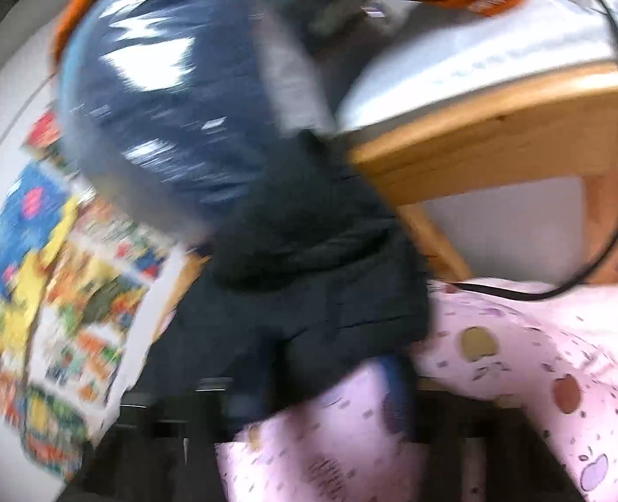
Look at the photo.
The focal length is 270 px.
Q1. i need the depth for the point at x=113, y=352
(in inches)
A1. 27.3 in.

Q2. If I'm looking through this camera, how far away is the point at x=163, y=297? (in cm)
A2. 80.6 cm.

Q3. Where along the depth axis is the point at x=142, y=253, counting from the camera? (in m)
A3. 0.782 m.

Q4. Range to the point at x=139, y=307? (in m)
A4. 0.760 m.

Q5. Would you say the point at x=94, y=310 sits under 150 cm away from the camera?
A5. Yes.

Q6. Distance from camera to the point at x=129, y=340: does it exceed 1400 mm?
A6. No.

